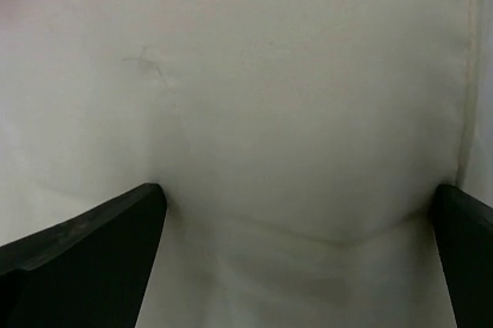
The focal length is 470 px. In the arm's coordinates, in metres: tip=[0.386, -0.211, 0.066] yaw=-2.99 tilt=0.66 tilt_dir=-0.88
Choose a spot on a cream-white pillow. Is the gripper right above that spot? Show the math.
Cream-white pillow: at (244, 30)
Going straight down, the gripper lands at: (296, 194)
Gap right in the picture ≈ -0.014 m
Gap up in the picture ≈ 0.052 m
Picture right, in the arm's axes = (cos(yaw), sin(yaw)) = (cos(-2.99), sin(-2.99)) = (-0.989, -0.151)
Picture up, in the arm's axes = (-sin(yaw), cos(yaw)) = (0.151, -0.989)
Move = gap right × picture right + gap up × picture up = -0.014 × (-0.989, -0.151) + 0.052 × (0.151, -0.989) = (0.022, -0.049) m
Target = tip + move = (0.386, -0.211) + (0.022, -0.049) = (0.408, -0.260) m
Distance to move = √(0.022² + (-0.049)²) = 0.054 m
Lined up (within 0.02 m)? 0.054 ≥ 0.02, so no
